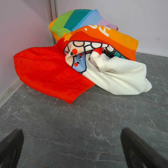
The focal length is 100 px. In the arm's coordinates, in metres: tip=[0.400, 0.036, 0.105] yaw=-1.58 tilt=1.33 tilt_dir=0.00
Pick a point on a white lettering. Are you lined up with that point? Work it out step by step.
White lettering: pixel (103, 31)
Where the gripper would land if lowered vertically: (70, 162)
Offset right in the picture: about 0.094 m
Offset up in the picture: about 0.246 m
Picture right, in the arm's axes = (cos(yaw), sin(yaw)) = (cos(-1.58), sin(-1.58)) = (-0.009, -1.000)
Picture up, in the arm's axes = (-sin(yaw), cos(yaw)) = (1.000, -0.009)
Move = offset right * picture right + offset up * picture up = 0.094 * (-0.009, -1.000) + 0.246 * (1.000, -0.009) = (0.245, -0.096) m
New position = tip + move = (0.400, 0.036) + (0.245, -0.096) = (0.645, -0.060) m
Distance to move = sqrt(0.245^2 + (-0.096)^2) = 0.263 m
Lined up (within 0.02 m)? 0.263 >= 0.02, so no
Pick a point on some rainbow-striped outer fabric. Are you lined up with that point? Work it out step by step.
Rainbow-striped outer fabric: pixel (79, 19)
Where the gripper would land if lowered vertically: (70, 162)
Offset right in the picture: about 0.033 m
Offset up in the picture: about 0.290 m
Picture right, in the arm's axes = (cos(yaw), sin(yaw)) = (cos(-1.58), sin(-1.58)) = (-0.009, -1.000)
Picture up, in the arm's axes = (-sin(yaw), cos(yaw)) = (1.000, -0.009)
Move = offset right * picture right + offset up * picture up = 0.033 * (-0.009, -1.000) + 0.290 * (1.000, -0.009) = (0.290, -0.036) m
New position = tip + move = (0.400, 0.036) + (0.290, -0.036) = (0.690, 0.000) m
Distance to move = sqrt(0.290^2 + (-0.036)^2) = 0.292 m
Lined up (within 0.02 m)? 0.292 >= 0.02, so no
